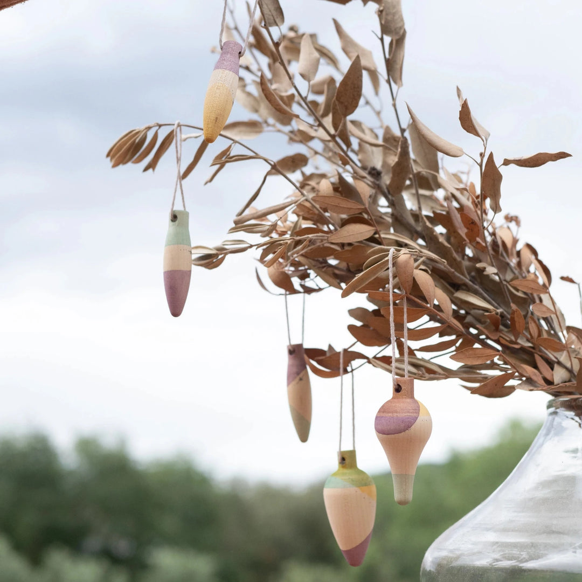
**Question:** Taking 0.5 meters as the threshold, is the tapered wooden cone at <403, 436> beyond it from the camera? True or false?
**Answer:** True.

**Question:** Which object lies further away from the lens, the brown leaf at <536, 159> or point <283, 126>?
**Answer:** Point <283, 126>.

